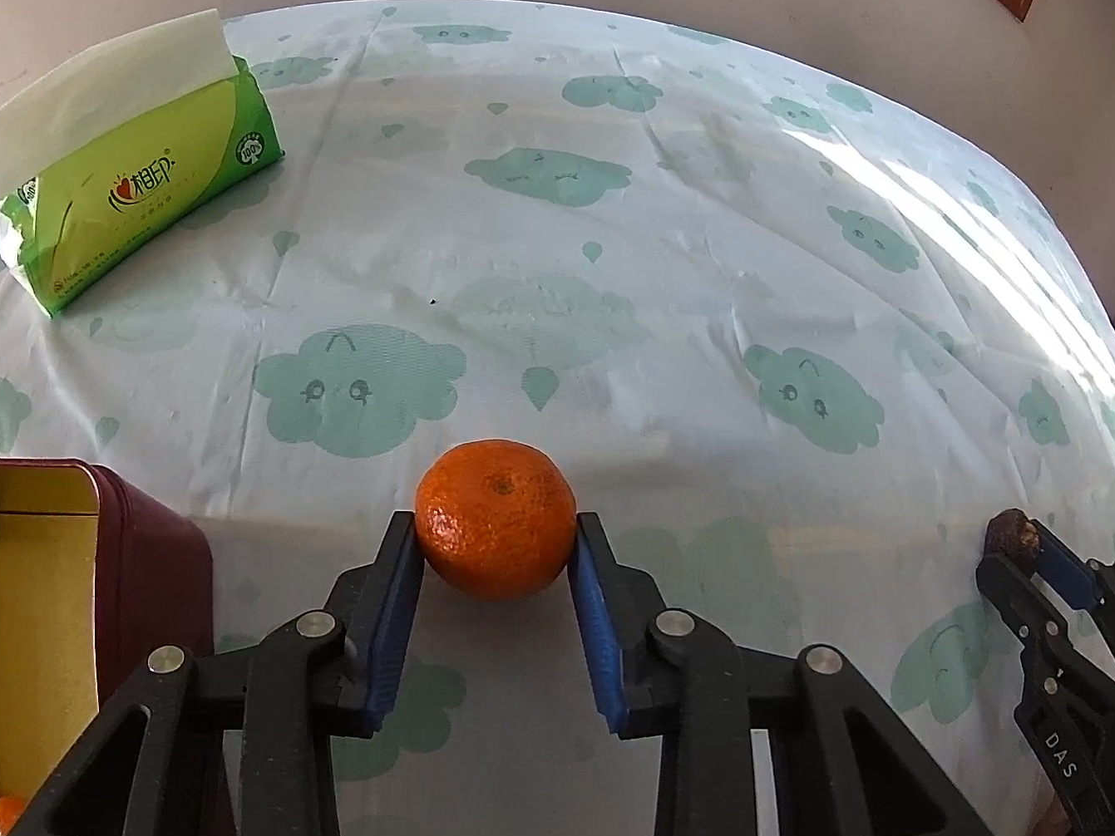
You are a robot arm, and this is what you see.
Would pushing the orange mandarin at pixel [495, 528] to the left, as seen from the camera, move it toward the green tissue pack?

yes

Suppose the green tissue pack leans over sideways onto the orange mandarin at pixel [495, 528]. Which side of the green tissue pack should be propped, left or right, camera's view?

right

If fog creeps into the image from the bottom edge, which of the green tissue pack or the orange mandarin at pixel [495, 528] is swallowed first?

the orange mandarin

Starting at the middle of the photo, does the path to the dark red toffee tin at pixel [145, 563] head towards or away from the left border?

towards

